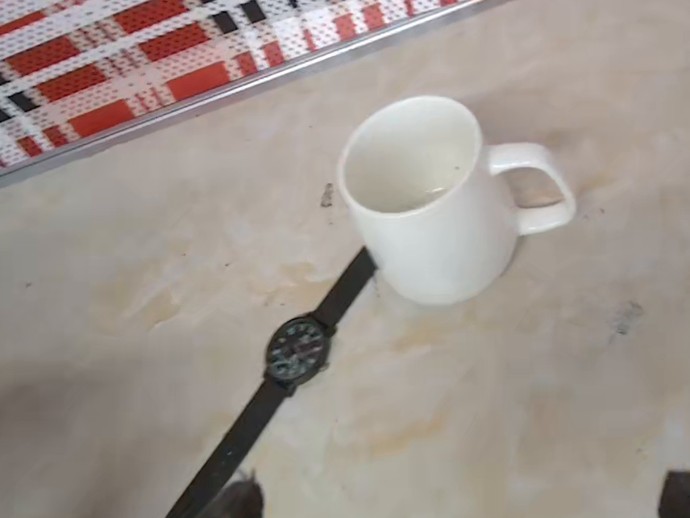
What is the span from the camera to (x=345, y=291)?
1.204 ft

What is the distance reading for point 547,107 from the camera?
373 mm

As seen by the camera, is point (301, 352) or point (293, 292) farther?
point (293, 292)

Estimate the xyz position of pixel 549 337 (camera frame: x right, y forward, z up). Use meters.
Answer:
(0.116, 0.292, -0.041)

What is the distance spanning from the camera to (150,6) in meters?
0.543

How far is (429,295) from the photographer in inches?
12.66

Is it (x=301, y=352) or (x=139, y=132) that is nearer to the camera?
(x=301, y=352)

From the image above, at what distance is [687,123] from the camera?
1.034 feet

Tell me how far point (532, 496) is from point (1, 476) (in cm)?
34.2

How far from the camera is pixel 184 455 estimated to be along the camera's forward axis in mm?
362

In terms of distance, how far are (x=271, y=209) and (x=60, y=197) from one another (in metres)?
0.236

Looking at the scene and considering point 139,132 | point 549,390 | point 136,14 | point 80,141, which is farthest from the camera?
point 80,141

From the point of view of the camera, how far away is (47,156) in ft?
2.164

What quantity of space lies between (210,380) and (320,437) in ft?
0.302

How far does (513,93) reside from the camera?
0.395m

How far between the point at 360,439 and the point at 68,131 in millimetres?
507

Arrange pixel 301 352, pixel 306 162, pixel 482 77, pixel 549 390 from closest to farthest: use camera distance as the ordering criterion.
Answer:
pixel 549 390, pixel 301 352, pixel 482 77, pixel 306 162

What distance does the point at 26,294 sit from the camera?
0.506m

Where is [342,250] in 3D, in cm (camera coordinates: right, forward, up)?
(0.2, 38.8, 0.7)

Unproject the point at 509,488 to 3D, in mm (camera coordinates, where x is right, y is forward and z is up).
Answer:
(84, 267, -106)

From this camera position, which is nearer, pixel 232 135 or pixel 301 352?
pixel 301 352

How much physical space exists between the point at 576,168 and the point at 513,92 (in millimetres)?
90

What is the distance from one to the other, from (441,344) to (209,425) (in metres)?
0.150
